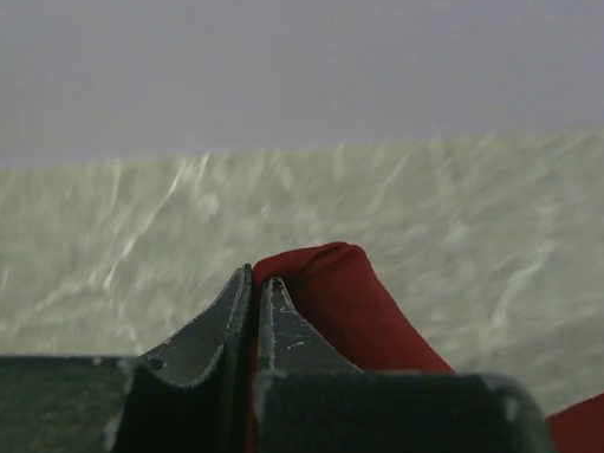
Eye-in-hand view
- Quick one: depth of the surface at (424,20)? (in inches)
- It's roughly 19.4 in from the lens.
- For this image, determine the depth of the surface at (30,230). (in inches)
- 18.0 in from the camera.
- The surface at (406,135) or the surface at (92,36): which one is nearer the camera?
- Pretty sure it's the surface at (92,36).
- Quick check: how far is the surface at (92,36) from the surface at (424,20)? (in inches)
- Somewhere around 13.1 in.
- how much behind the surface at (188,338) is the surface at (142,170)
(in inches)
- The surface at (142,170) sits 17.3 in further back.
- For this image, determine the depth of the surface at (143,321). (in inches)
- It's 17.2 in away.
